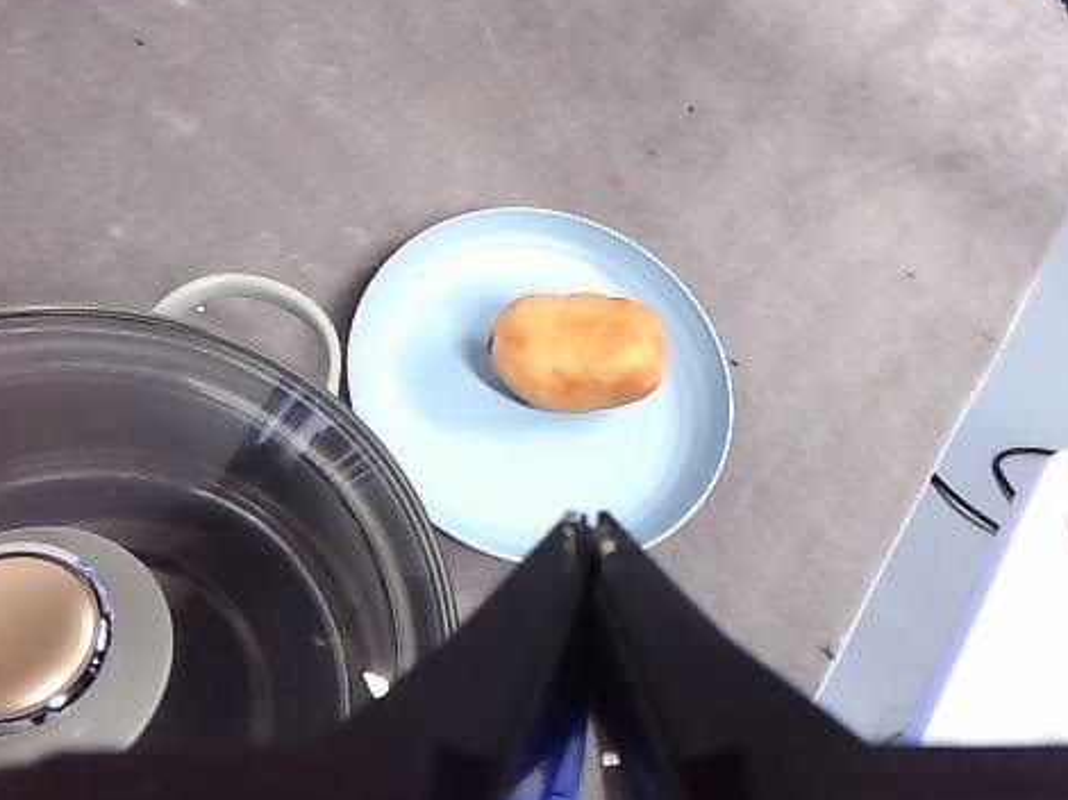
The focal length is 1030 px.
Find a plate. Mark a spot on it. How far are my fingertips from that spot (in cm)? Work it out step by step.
Where the fingertips would meet: at (595, 585), depth ≈ 12.3 cm
Plate: at (460, 451), depth ≈ 51.3 cm
Forward = object depth − fingertip depth = 51.3 − 12.3 = 39.0 cm
Right of the fingertips ≈ -6.4 cm
Down from the fingertips ≈ 2.7 cm
Total distance = √(forward² + right² + down²) = √(39.0² + (-6.4)² + 2.7²) = 39.6 cm
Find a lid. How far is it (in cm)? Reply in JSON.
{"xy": [96, 544], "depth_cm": 28.6}
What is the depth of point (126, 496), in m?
0.378
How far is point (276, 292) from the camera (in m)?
0.479
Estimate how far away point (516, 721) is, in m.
0.082
